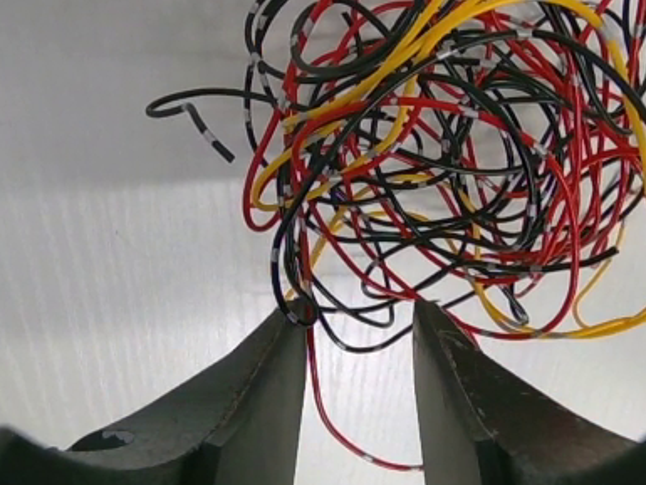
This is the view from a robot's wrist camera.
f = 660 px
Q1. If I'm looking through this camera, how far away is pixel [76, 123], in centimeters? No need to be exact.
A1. I'd estimate 16 centimeters.

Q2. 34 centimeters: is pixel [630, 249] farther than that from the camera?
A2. Nope

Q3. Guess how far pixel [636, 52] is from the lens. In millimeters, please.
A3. 176 millimeters from the camera.

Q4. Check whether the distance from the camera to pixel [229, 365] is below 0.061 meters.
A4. Nope

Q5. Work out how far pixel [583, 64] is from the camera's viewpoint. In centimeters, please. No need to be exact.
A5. Maybe 16 centimeters.

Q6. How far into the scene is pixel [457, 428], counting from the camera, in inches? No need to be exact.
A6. Its depth is about 3 inches.

